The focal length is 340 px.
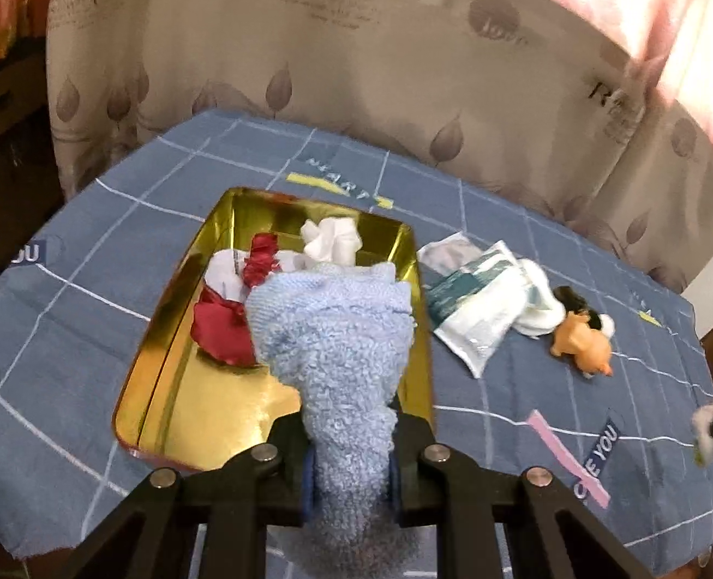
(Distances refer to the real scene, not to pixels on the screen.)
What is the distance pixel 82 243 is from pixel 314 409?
1.026 ft

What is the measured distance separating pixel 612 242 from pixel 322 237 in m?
0.634

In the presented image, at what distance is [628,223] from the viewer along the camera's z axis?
50.6 centimetres

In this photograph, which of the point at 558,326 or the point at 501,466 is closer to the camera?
the point at 501,466

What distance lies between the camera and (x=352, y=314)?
0.104 m

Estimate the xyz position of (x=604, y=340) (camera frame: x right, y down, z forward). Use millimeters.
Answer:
(274, 54, 293)

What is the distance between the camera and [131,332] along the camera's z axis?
0.214m

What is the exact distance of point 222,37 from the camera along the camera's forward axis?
0.401 meters

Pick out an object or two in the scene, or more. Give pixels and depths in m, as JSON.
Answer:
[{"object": "light blue terry towel", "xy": [339, 358], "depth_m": 0.093}, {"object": "open gold-lined tin", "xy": [158, 358], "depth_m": 0.188}]

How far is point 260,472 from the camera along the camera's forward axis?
67 millimetres

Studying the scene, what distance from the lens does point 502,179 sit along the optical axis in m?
0.522

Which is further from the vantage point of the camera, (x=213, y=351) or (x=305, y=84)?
(x=305, y=84)

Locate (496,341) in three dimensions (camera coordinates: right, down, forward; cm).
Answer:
(12.0, 4.3, 26.7)

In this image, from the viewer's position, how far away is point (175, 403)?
19.0 centimetres

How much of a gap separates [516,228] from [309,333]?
0.470m

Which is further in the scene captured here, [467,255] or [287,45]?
[287,45]

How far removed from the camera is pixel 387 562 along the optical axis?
2.75 inches

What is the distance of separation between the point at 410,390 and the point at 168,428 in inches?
6.34
